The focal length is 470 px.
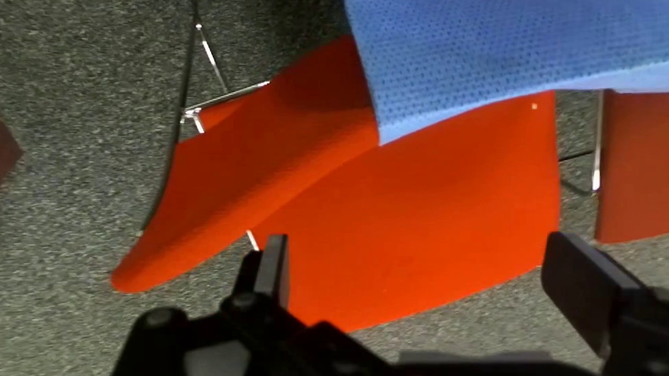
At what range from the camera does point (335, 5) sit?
0.916 metres

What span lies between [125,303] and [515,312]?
1.168 m

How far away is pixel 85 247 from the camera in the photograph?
1098 mm

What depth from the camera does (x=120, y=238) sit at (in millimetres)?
1102

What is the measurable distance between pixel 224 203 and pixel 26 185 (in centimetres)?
97.1

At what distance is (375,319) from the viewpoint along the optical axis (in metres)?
0.737

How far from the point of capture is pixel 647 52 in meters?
0.221

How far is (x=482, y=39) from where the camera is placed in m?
0.228

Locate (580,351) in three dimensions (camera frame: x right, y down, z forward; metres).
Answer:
(0.869, 0.577, 1.668)

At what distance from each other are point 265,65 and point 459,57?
777 mm

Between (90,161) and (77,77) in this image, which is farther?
(90,161)

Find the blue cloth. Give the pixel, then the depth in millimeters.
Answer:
(507,28), 231 millimeters

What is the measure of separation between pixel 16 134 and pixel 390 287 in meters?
0.807

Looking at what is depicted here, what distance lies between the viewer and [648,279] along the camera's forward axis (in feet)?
5.024

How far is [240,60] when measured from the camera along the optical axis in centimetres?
93.7

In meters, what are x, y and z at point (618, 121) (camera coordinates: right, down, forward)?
(0.379, -0.089, 0.634)

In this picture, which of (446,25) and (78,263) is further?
(78,263)

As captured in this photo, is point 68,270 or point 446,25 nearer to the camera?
point 446,25
